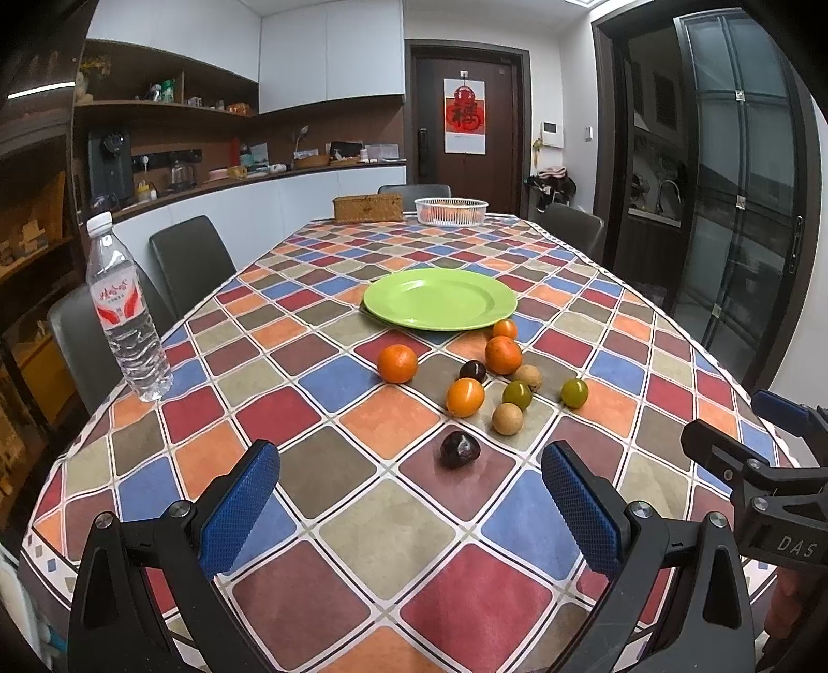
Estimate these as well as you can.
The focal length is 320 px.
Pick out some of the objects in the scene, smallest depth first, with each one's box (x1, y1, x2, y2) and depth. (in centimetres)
- dark purple plum: [440, 431, 480, 469], 21.8 cm
- orange fruit: [446, 378, 485, 418], 26.2 cm
- orange fruit: [377, 344, 418, 384], 29.7 cm
- dark purple plum: [459, 360, 486, 384], 29.8 cm
- orange fruit: [485, 335, 522, 375], 30.5 cm
- orange fruit: [493, 319, 518, 340], 35.9 cm
- green plate: [363, 268, 517, 331], 46.9 cm
- dark gray chair: [538, 203, 605, 258], 77.7 cm
- dark gray chair: [150, 215, 236, 318], 94.6 cm
- white plastic basket: [415, 198, 489, 226], 100.5 cm
- brown woven box: [333, 193, 403, 222], 106.6 cm
- glass kettle: [170, 160, 197, 192], 119.9 cm
- dark gray chair: [378, 184, 452, 211], 138.5 cm
- white intercom panel: [541, 122, 563, 148], 188.7 cm

